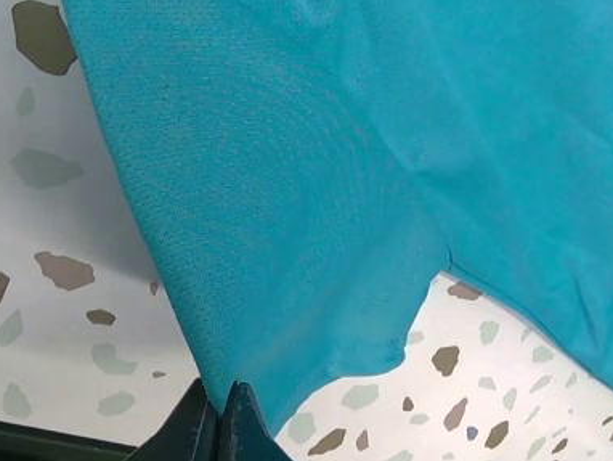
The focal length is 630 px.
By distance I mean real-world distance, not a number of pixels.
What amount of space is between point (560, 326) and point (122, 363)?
21.8cm

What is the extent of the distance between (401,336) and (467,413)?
84 millimetres

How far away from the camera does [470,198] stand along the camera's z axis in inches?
10.46

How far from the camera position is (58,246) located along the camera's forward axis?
19.9 cm

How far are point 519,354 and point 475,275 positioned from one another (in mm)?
69

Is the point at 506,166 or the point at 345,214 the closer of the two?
the point at 345,214

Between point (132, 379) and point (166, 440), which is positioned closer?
point (166, 440)

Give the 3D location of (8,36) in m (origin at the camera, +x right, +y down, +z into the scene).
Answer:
(-0.082, -0.053, 0.170)

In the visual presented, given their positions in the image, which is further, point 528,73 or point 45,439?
point 528,73

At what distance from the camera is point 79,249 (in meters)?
0.202

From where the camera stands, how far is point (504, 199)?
273mm

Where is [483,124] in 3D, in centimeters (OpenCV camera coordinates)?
(6.9, -4.1, 25.7)

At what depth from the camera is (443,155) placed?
0.250 m

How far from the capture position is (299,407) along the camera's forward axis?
0.895 feet

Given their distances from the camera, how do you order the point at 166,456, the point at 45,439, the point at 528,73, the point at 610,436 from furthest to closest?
1. the point at 610,436
2. the point at 528,73
3. the point at 45,439
4. the point at 166,456

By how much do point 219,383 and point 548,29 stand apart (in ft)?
0.637

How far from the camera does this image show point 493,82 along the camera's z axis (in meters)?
0.253

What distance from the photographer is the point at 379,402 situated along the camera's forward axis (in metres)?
0.294

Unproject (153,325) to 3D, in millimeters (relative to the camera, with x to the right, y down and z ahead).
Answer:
(-57, 35, 225)

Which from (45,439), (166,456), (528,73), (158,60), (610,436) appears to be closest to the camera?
(166,456)

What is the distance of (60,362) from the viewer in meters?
0.215

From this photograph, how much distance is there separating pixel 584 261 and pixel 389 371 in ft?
0.362
